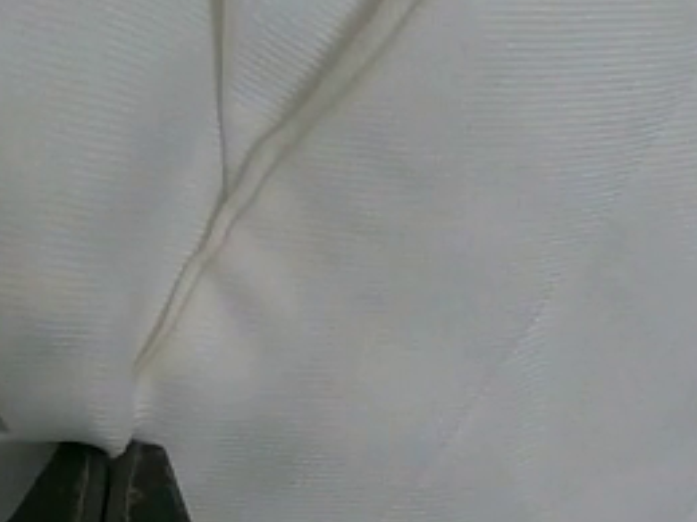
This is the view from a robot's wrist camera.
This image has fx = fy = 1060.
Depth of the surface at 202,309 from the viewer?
144 millimeters

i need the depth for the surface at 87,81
124 millimeters

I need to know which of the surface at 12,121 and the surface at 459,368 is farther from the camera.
The surface at 459,368

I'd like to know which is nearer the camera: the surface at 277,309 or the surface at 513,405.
The surface at 277,309

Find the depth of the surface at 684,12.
181 millimeters

